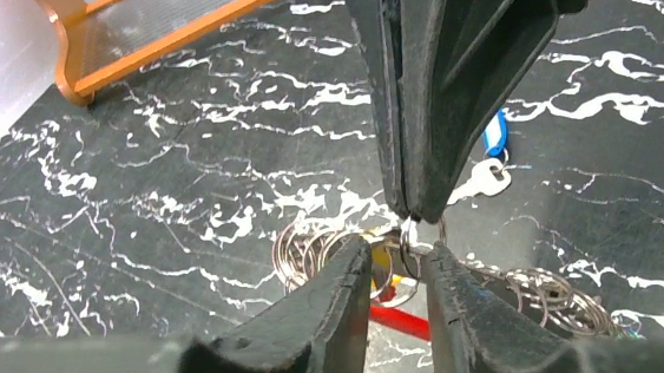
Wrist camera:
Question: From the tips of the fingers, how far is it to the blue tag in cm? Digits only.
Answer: 20

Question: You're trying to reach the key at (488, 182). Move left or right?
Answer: right

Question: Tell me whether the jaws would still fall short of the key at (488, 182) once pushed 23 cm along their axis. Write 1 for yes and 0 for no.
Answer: 0

